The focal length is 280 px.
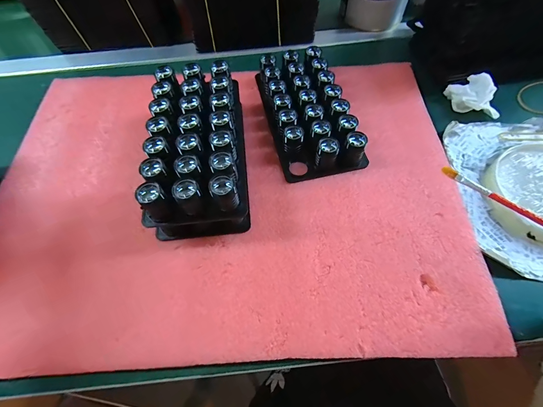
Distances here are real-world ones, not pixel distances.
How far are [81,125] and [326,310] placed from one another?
0.384 m

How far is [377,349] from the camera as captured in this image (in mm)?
234

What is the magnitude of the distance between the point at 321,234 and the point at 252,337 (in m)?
0.118

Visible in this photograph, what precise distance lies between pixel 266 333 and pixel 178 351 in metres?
0.079

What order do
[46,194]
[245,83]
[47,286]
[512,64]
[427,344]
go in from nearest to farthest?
[427,344] < [47,286] < [46,194] < [245,83] < [512,64]

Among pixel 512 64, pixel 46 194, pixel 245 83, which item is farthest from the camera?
pixel 512 64

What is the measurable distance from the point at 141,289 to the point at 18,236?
15.7cm

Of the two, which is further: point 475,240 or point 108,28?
point 108,28

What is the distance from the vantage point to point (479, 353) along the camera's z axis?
23.2 centimetres

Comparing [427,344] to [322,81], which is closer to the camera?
[427,344]

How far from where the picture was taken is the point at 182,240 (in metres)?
0.286

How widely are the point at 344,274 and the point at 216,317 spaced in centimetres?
12.7

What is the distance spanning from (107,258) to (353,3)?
1.672 feet

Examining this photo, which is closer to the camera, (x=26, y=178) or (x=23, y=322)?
(x=23, y=322)

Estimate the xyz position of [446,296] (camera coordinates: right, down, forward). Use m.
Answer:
(0.158, 0.085, 0.253)

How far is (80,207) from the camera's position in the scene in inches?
12.12

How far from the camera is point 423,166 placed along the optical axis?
323 millimetres

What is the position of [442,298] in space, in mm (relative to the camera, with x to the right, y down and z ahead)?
(155, 86, 253)

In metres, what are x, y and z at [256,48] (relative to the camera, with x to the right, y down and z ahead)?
(-0.024, -0.252, 0.452)

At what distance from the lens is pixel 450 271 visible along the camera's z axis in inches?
10.40

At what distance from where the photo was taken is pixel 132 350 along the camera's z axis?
0.786 feet

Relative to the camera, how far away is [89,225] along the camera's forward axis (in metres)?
0.297

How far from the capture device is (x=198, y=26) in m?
0.422
